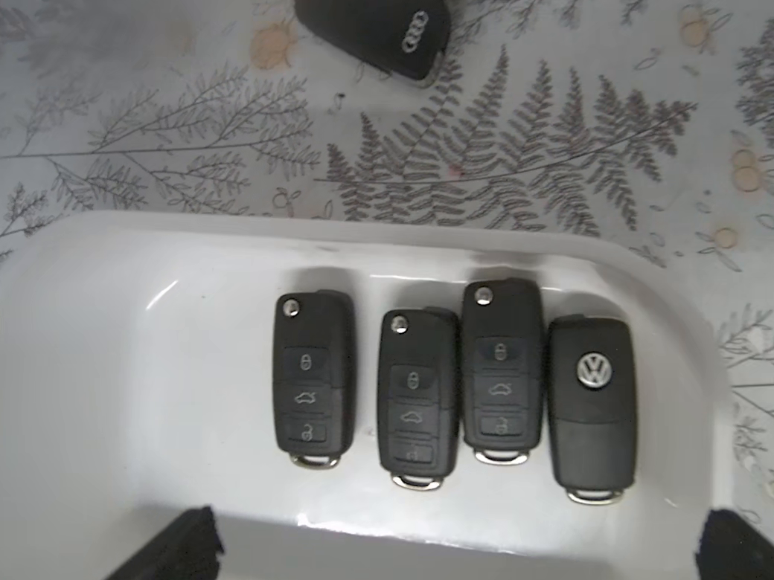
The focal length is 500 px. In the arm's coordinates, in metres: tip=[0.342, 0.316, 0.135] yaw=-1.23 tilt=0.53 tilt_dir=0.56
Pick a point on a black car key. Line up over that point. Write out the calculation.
Black car key: pixel (312, 347)
Going straight down, the gripper lands at: (492, 407)
Offset right in the image: about -0.073 m
Offset up in the image: about 0.019 m
Image right, in the arm's axes = (cos(yaw), sin(yaw)) = (cos(-1.23), sin(-1.23)) = (0.334, -0.942)
Image up, in the arm's axes = (-sin(yaw), cos(yaw)) = (0.942, 0.334)
Move = offset right * image right + offset up * image up = -0.073 * (0.334, -0.942) + 0.019 * (0.942, 0.334) = (-0.006, 0.075) m
Goal = tip + move = (0.342, 0.316) + (-0.006, 0.075) = (0.336, 0.391) m
Length of the move = sqrt((-0.006)^2 + 0.075^2) = 0.075 m
Lined up before moving (within 0.02 m)? 0.075 >= 0.02, so no
